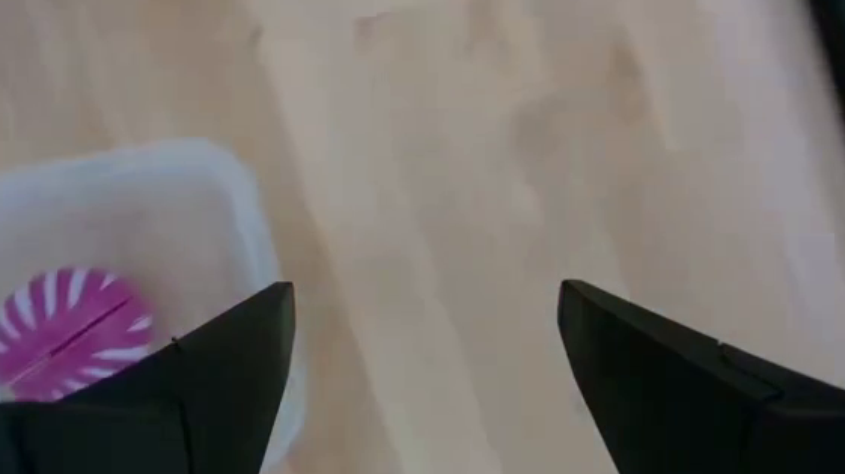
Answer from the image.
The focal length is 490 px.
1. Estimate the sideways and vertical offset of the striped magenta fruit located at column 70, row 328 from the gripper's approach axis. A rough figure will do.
left by 13 centimeters and down by 5 centimeters
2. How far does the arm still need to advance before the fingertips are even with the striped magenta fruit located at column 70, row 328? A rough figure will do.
6 centimeters
